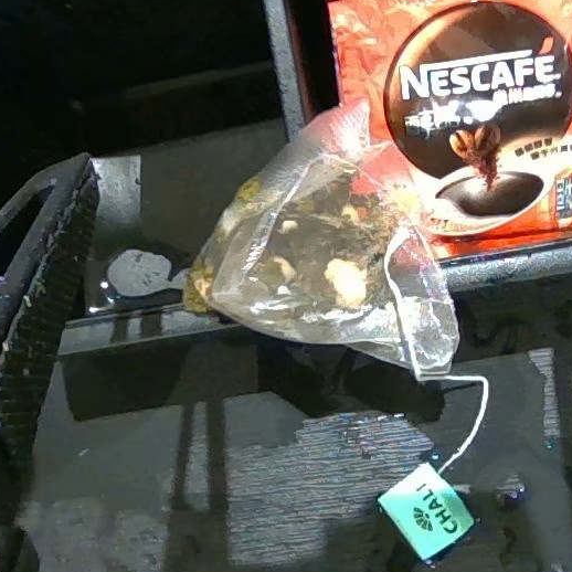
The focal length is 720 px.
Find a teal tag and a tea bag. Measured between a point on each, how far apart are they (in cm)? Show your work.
Teal tag: pixel (425, 511), depth ≈ 19.2 cm
Tea bag: pixel (326, 254), depth ≈ 13.3 cm
Gap in the image plane ≈ 7.7 cm
Depth gap = 19.2 - 13.3 = 5.9 cm
Total distance = √(gap in the image plane² + depth gap²) = √(7.7² + 5.9²) = 9.7 cm
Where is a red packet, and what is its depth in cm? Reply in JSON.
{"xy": [479, 87], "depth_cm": 16.6}
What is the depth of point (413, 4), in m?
0.162
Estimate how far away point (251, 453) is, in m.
0.203
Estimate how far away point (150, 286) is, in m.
0.204
